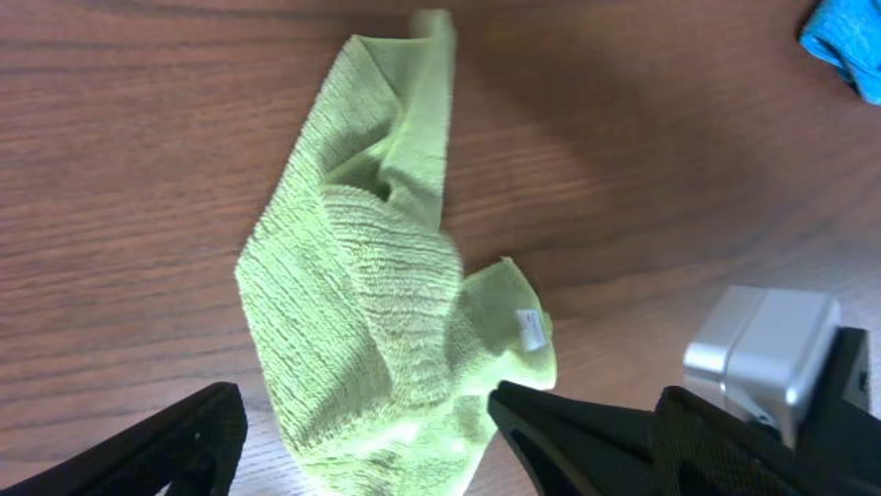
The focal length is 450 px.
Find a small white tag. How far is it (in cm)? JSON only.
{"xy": [533, 338], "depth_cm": 25.2}
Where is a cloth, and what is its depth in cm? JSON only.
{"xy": [387, 336], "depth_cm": 20.8}
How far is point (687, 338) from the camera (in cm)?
29.8
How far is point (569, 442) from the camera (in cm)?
15.7
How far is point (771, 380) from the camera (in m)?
0.09
